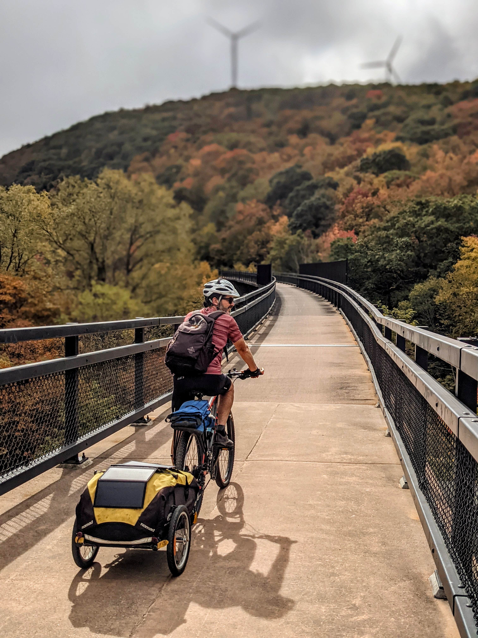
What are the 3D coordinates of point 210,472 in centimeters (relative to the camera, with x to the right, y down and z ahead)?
(-21, 114, 527)

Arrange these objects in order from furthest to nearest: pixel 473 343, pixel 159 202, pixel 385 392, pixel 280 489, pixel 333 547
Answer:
1. pixel 159 202
2. pixel 385 392
3. pixel 280 489
4. pixel 333 547
5. pixel 473 343

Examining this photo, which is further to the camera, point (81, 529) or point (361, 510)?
point (361, 510)

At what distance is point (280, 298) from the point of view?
140 ft

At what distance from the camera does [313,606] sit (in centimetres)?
376

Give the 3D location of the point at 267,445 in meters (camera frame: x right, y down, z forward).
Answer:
(0.29, 1.31, 7.32)

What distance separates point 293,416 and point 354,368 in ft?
15.8

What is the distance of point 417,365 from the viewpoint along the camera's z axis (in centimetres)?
536

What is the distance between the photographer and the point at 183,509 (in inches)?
159

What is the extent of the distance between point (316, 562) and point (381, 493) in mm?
1521

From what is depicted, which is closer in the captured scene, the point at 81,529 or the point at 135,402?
the point at 81,529

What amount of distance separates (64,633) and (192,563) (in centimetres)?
104

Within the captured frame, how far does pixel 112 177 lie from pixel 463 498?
6674 cm

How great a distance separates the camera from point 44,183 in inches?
2393

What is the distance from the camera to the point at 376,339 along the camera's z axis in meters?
9.96

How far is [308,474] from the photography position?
6.22 meters

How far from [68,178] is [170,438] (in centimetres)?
5985

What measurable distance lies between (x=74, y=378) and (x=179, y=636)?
3257 mm

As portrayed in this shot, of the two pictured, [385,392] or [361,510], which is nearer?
[361,510]

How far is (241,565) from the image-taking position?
4297mm

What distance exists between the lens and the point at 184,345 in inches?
196

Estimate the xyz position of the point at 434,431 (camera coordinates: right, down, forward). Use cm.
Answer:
(127, 73, 460)

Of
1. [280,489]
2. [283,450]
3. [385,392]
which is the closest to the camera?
[280,489]
